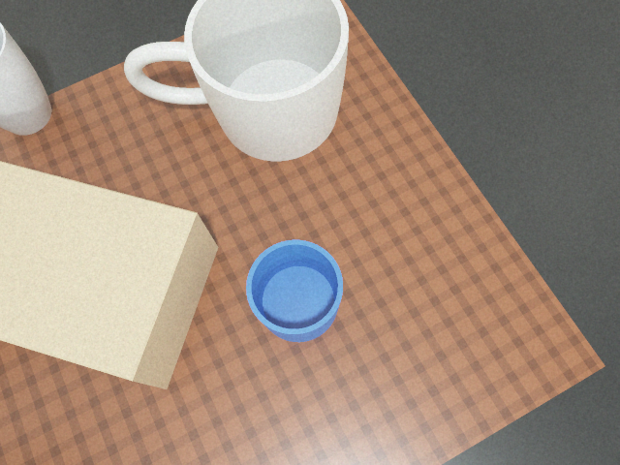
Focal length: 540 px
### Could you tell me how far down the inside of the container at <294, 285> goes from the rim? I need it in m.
0.033

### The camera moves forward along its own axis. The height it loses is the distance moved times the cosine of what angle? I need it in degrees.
20

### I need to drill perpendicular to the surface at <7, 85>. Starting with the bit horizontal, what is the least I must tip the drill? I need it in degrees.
2

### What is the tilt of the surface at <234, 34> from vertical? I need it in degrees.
4

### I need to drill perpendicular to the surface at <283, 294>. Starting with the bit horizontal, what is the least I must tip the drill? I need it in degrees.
90

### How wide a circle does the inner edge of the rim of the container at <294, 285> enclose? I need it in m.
0.043

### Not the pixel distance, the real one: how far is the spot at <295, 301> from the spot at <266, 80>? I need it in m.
0.147

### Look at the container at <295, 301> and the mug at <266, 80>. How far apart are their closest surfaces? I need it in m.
0.062

